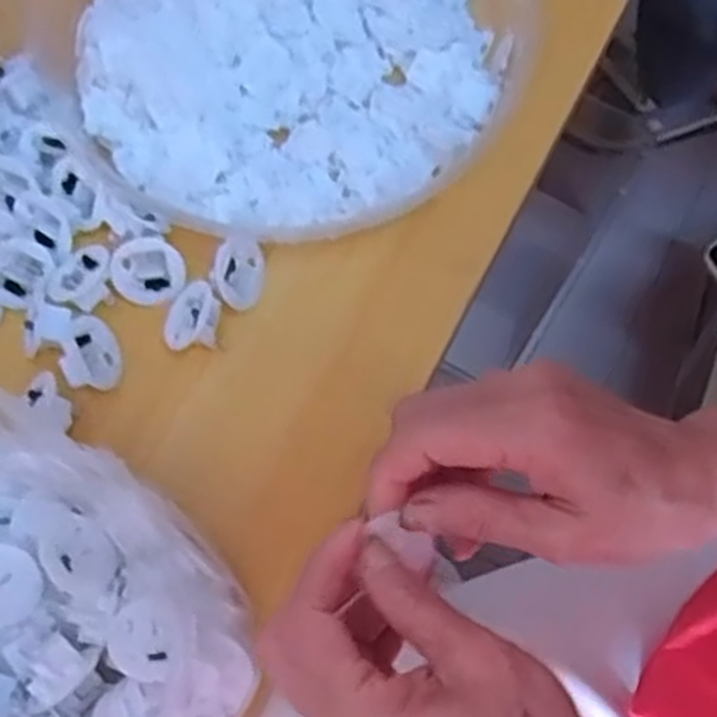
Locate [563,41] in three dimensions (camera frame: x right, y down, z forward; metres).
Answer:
(0.101, -0.152, 0.485)

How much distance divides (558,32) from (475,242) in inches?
4.28

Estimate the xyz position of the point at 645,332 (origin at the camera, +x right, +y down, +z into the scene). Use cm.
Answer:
(29.3, -2.4, 95.8)

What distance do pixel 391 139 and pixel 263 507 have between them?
18.4 cm

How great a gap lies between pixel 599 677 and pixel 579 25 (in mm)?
318

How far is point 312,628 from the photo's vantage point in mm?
282

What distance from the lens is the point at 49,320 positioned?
0.437 meters

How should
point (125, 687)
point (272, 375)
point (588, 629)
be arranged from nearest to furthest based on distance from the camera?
point (125, 687)
point (588, 629)
point (272, 375)

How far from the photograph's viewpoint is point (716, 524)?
30.5 centimetres

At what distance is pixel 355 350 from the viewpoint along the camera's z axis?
0.467 m

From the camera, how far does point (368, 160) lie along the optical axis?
0.462 meters

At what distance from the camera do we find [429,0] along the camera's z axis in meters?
0.499

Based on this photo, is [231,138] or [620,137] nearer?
[231,138]

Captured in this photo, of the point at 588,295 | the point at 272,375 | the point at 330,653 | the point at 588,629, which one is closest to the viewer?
the point at 330,653

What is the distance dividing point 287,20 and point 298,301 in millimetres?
135

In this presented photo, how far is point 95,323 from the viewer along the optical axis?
1.426 ft

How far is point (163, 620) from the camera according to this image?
1.159 ft

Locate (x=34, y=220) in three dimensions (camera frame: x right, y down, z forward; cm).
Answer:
(-15.1, -6.1, 46.0)

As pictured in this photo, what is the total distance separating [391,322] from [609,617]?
0.581ft

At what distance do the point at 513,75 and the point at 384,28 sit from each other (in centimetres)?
6.7

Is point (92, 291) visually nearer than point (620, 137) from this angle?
Yes

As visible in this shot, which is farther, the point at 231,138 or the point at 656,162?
the point at 656,162

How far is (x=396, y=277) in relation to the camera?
0.472m
